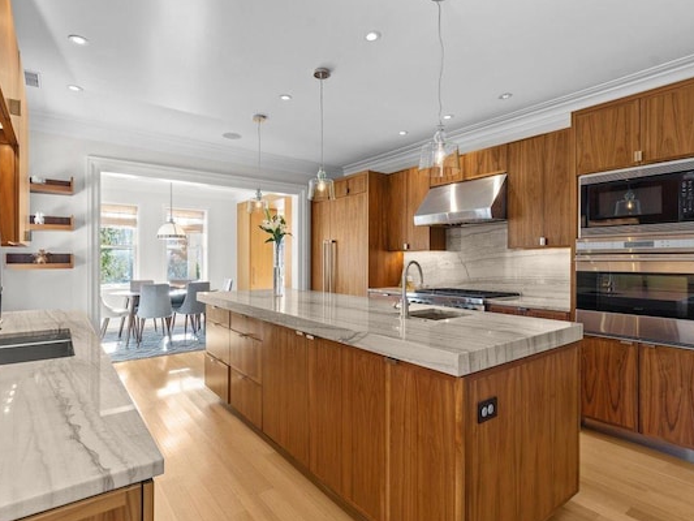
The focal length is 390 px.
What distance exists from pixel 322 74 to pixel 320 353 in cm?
215

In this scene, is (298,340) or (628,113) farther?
(628,113)

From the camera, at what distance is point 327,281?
5527 mm

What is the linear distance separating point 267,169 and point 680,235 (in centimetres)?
451

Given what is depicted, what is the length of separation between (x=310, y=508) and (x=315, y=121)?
3.45 metres

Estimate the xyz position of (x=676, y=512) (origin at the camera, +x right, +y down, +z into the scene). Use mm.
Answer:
(1667, 1278, 2000)

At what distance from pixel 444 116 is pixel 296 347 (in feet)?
9.54

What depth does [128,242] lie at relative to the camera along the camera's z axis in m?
7.20

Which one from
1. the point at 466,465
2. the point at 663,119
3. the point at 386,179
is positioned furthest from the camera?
the point at 386,179

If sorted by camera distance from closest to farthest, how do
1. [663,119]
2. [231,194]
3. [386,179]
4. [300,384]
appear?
1. [300,384]
2. [663,119]
3. [386,179]
4. [231,194]

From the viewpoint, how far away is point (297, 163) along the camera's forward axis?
5.64 m

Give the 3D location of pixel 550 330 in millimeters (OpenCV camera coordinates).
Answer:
(905, 312, 1750)

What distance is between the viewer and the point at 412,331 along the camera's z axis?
5.61 feet

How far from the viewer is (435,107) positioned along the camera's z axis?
146 inches

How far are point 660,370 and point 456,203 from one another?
7.13ft

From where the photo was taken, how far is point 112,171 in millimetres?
4276

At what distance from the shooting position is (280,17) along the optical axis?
7.55ft

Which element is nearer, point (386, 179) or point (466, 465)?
point (466, 465)

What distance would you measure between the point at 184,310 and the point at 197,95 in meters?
3.46

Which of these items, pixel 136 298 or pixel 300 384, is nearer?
pixel 300 384

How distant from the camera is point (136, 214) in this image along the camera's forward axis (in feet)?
23.8

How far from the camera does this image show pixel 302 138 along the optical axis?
4.62 m

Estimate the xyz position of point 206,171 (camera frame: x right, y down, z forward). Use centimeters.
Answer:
(-180, -114, 488)
